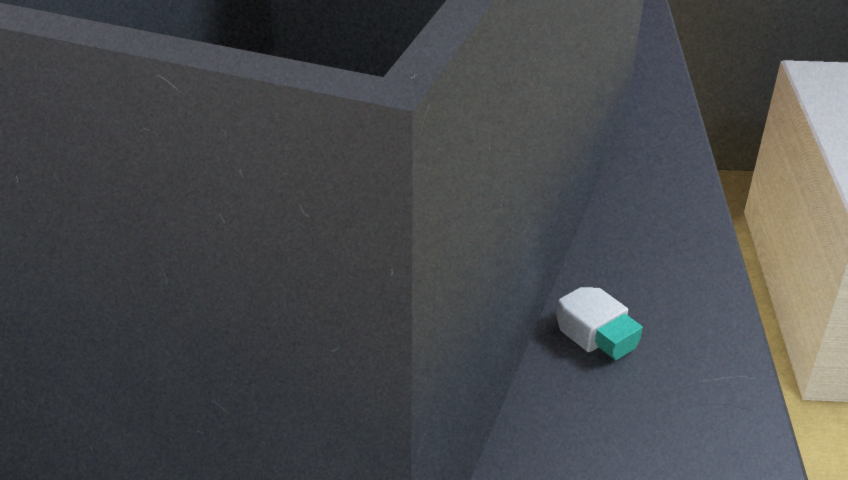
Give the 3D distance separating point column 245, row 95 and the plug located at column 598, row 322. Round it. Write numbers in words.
twenty-one centimetres

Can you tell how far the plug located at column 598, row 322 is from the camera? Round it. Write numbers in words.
thirty-nine centimetres

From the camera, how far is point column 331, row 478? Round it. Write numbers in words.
twenty-eight centimetres

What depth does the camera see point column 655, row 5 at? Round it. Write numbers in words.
sixty-two centimetres

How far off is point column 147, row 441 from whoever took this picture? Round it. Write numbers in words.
thirty centimetres

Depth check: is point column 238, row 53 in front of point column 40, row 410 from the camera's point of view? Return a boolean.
true

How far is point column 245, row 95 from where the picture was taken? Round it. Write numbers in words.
twenty-one centimetres

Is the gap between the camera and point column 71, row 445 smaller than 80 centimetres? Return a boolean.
true

